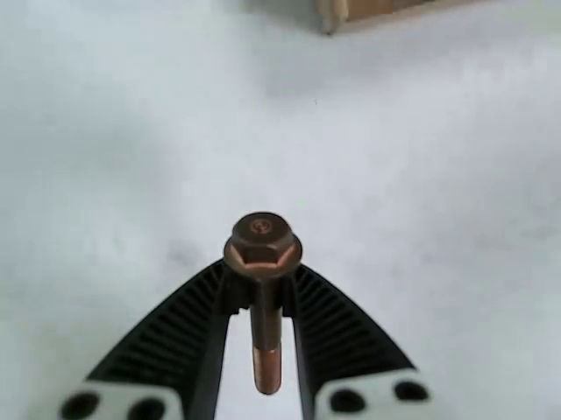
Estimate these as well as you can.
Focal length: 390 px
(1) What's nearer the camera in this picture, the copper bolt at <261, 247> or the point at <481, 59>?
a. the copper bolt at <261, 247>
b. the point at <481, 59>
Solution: a. the copper bolt at <261, 247>
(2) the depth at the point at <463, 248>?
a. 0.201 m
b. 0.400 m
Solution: a. 0.201 m
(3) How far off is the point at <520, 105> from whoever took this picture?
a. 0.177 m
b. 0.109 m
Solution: a. 0.177 m
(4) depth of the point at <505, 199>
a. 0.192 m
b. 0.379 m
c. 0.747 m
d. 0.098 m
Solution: a. 0.192 m
